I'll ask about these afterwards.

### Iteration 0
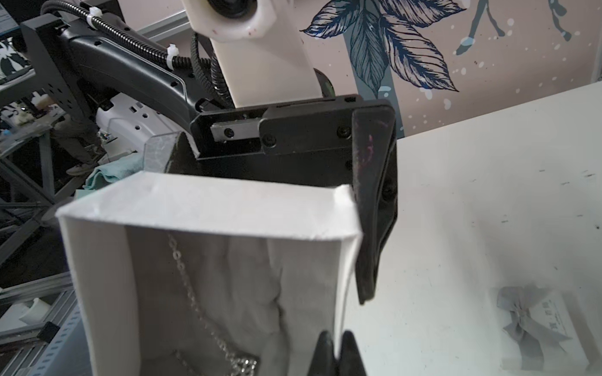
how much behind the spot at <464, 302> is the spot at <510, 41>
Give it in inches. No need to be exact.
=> 8 inches

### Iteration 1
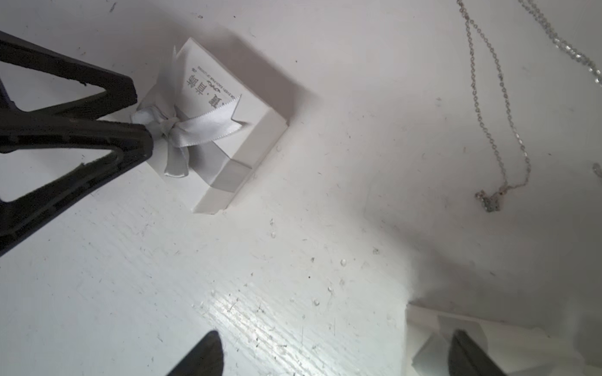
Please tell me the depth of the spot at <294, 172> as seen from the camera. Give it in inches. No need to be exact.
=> 8 inches
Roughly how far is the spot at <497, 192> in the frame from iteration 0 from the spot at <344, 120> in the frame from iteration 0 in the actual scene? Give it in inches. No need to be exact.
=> 17 inches
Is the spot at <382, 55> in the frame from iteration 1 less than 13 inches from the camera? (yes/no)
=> Yes
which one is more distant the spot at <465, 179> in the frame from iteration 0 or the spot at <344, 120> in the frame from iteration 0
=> The spot at <465, 179> in the frame from iteration 0
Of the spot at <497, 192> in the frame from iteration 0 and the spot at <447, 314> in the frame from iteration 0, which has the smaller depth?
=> The spot at <447, 314> in the frame from iteration 0
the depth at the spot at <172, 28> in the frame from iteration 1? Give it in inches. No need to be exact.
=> 10 inches
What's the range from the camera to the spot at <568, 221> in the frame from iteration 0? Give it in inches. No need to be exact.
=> 15 inches
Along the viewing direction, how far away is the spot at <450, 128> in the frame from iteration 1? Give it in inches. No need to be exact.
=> 7 inches
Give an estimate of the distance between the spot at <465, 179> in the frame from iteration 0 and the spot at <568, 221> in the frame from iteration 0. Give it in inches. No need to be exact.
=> 6 inches
